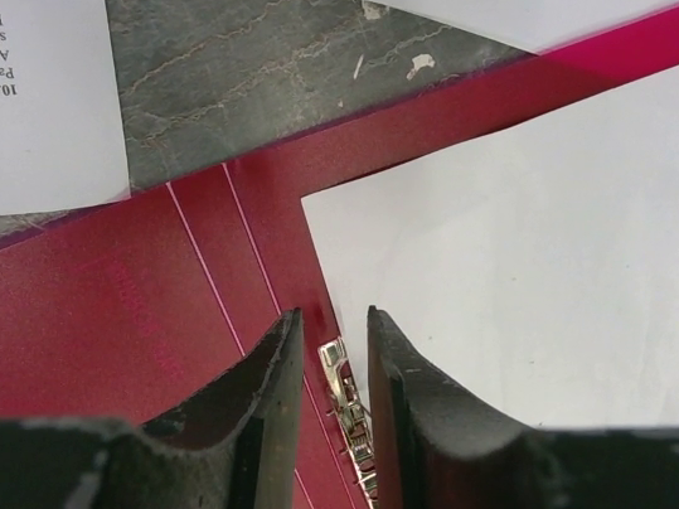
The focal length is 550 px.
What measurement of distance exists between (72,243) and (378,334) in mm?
108

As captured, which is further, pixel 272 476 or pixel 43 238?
pixel 43 238

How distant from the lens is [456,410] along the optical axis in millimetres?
81

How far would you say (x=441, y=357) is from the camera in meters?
0.246

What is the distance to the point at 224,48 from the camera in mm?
162

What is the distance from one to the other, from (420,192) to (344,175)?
0.031 meters

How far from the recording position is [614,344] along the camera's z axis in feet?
0.924

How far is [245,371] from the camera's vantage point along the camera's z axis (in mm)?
100

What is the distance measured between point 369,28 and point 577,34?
8.1 cm

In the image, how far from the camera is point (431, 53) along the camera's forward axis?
18.3 centimetres

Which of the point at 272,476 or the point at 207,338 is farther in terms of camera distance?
the point at 207,338

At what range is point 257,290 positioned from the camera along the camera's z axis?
0.201m

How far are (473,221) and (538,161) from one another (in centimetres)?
3.5

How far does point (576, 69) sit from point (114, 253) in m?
0.179

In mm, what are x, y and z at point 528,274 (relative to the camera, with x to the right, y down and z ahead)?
(83, 9, 240)

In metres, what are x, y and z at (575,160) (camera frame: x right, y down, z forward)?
(0.096, -0.038, 0.222)

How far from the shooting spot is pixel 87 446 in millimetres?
33

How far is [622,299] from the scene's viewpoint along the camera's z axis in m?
0.268

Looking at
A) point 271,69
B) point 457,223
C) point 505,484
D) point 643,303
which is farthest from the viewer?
point 643,303

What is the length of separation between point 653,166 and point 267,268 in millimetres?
174

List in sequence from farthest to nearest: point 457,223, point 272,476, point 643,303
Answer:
point 643,303
point 457,223
point 272,476

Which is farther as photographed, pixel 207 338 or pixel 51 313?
pixel 207 338

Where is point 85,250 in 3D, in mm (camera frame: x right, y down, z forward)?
(-82, -1, 175)
